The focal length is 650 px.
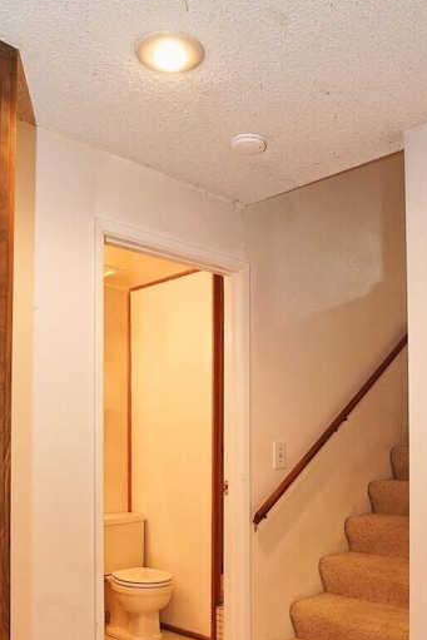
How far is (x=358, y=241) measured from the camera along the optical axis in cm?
399

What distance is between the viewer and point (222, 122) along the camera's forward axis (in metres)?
2.46

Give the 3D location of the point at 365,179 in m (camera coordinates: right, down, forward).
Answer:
(0.92, -0.82, 4.15)

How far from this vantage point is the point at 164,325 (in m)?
4.46

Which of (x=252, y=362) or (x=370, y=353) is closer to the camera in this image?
(x=252, y=362)

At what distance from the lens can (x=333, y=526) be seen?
352 centimetres

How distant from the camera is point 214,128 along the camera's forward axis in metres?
2.50

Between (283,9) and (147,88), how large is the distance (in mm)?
544

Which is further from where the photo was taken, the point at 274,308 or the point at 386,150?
the point at 274,308

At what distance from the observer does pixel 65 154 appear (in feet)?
8.41

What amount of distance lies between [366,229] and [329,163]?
4.48 ft

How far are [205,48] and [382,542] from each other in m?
2.58

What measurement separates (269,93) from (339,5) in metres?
0.44

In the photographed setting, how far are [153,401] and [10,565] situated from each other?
8.33 feet

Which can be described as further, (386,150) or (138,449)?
(138,449)

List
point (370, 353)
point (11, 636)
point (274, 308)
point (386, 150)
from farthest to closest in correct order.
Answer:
point (370, 353) > point (274, 308) > point (386, 150) > point (11, 636)

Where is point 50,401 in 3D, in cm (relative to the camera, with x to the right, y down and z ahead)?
(-59, 30, 235)

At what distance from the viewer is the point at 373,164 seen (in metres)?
4.28

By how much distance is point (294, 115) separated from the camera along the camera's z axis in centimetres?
241

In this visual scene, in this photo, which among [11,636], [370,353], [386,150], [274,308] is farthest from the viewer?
[370,353]

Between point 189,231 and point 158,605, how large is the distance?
227 centimetres

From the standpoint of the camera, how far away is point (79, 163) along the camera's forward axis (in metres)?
2.60

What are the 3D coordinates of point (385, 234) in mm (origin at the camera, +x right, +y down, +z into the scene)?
(1076, -512, 4236)
